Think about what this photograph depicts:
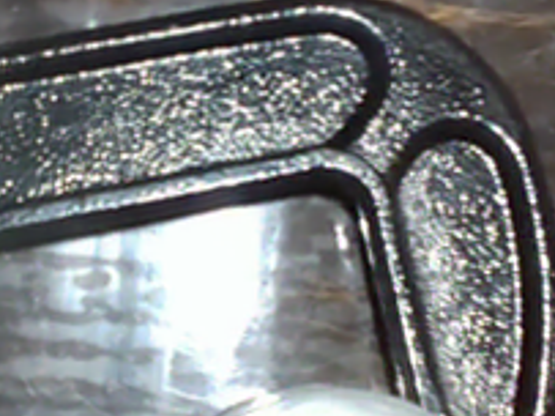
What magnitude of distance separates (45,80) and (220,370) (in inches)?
3.16

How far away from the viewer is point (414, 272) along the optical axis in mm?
288

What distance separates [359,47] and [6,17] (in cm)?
8.5

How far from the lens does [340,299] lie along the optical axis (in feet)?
0.979

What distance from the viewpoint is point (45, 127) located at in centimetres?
28.8

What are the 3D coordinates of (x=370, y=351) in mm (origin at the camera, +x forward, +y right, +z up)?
(298, 22, -34)

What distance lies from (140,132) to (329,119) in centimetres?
4.4

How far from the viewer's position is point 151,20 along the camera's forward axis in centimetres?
29.4

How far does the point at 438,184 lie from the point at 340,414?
9.9cm

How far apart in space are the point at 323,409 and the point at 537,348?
95 millimetres

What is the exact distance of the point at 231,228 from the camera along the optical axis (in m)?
0.298

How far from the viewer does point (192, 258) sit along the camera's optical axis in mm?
296

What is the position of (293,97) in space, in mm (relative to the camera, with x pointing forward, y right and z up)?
(293, 4, 26)

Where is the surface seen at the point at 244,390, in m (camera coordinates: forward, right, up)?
(0.294, -0.008, -0.043)

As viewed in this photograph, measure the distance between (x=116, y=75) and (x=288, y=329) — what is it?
7.3cm

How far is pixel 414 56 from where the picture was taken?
0.969ft

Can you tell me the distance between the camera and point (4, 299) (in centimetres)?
29.0

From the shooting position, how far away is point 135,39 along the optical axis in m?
0.292
